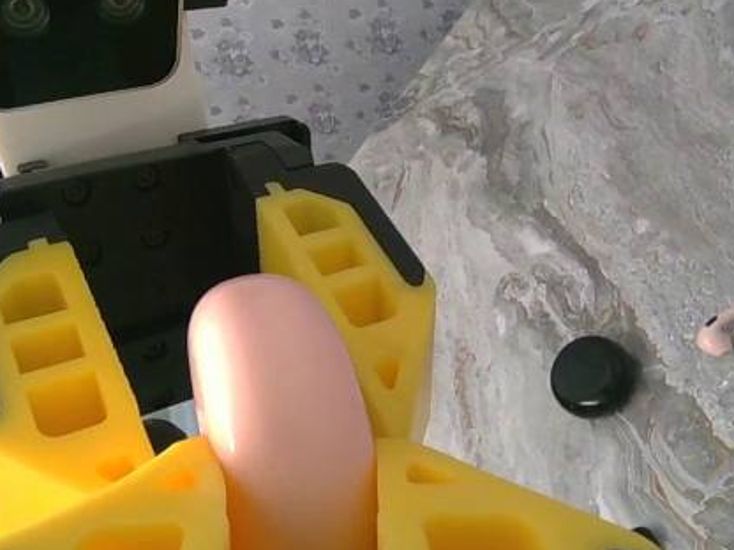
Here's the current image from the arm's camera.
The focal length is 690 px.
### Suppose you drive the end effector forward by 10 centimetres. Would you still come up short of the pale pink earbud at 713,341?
Yes

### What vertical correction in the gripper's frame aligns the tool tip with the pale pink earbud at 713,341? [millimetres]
Down by 140 millimetres

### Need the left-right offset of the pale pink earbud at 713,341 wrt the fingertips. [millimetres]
Right by 220 millimetres

